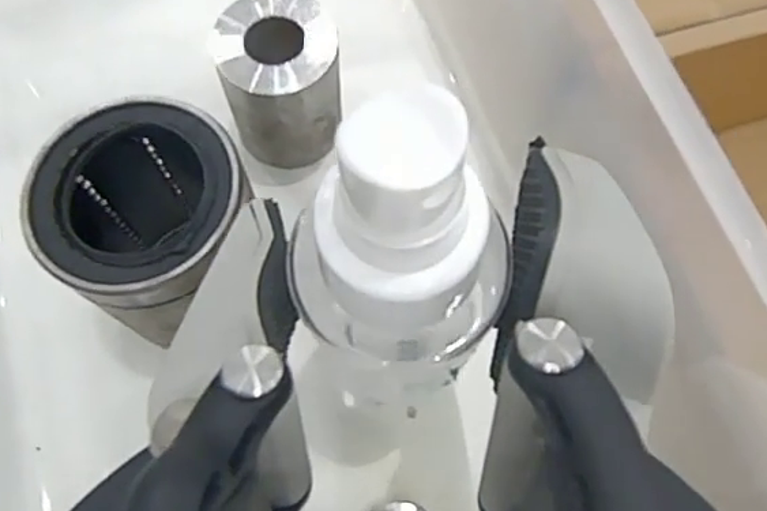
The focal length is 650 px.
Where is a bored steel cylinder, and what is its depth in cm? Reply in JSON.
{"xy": [278, 76], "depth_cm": 18.8}
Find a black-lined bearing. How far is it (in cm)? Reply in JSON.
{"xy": [135, 221], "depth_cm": 19.2}
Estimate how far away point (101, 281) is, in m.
0.142
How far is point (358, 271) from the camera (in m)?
0.097
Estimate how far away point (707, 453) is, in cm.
15.6
